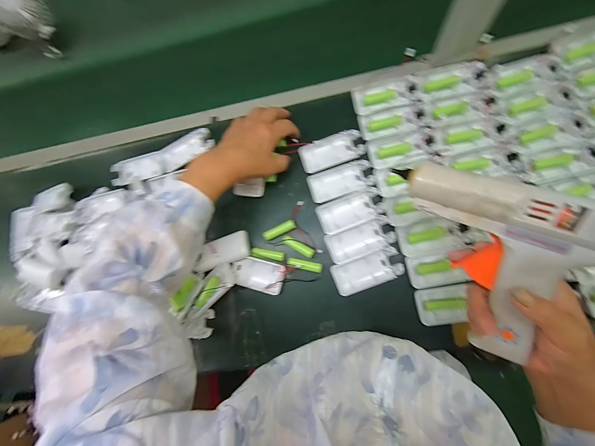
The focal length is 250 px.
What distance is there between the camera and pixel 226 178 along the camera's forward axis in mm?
322

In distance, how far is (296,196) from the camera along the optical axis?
0.407 m

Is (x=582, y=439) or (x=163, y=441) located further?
(x=582, y=439)

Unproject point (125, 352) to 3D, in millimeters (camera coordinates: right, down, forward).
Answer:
(-139, 105, 204)

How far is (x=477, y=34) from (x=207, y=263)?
0.476 m

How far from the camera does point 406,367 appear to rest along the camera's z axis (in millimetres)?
262

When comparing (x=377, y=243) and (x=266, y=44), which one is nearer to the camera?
(x=377, y=243)

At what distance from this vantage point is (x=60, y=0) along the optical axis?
0.543 meters

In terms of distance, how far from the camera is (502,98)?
0.361 m

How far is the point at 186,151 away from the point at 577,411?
59.3 centimetres

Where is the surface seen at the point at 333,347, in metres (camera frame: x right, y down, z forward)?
(0.041, 0.142, 0.288)

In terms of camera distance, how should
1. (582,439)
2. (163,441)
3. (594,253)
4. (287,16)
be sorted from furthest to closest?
1. (287,16)
2. (582,439)
3. (594,253)
4. (163,441)

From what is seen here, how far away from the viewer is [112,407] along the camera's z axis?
6.78 inches

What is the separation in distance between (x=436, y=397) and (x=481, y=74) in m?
0.427

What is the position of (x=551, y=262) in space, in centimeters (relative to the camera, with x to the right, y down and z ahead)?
(21.7, 3.3, 21.5)

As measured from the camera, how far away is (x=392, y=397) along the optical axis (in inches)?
9.64

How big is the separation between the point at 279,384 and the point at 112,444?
0.137 metres

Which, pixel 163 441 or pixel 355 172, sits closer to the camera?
pixel 163 441

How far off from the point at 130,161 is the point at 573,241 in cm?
59.3

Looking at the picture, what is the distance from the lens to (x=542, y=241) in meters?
0.213

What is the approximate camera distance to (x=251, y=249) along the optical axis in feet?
1.294

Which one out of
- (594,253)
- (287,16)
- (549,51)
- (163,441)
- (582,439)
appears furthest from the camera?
(287,16)

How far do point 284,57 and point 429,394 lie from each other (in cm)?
65.3
